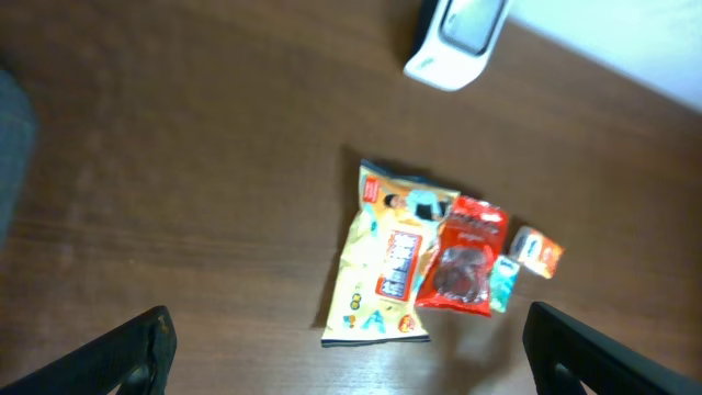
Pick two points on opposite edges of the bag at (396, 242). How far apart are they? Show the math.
Physical span ≈ 20.8 cm
Endpoints: (374, 343), (411, 177)
Span in the image = √((411 - 374)² + (343 - 177)²) = 170 px
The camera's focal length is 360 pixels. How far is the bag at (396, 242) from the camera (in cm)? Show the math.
Distance from the camera = focal length × physical span / span in the image = 360 × 20.8 / 170 = 44.0 cm
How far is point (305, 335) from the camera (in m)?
0.433
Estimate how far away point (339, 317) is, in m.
0.426
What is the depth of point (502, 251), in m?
0.538
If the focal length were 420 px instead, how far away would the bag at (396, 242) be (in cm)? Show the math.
Distance from the camera = focal length × physical span / span in the image = 420 × 20.8 / 170 = 51.4 cm
